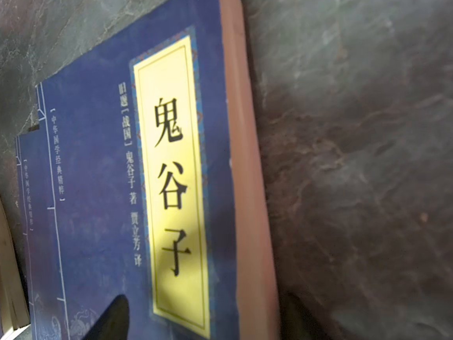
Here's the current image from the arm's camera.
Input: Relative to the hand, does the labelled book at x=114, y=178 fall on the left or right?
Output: left
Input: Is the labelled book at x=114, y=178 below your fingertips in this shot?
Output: no
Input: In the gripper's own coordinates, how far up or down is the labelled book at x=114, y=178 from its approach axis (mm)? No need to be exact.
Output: up 30
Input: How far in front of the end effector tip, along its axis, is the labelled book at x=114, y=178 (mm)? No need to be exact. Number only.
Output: 39
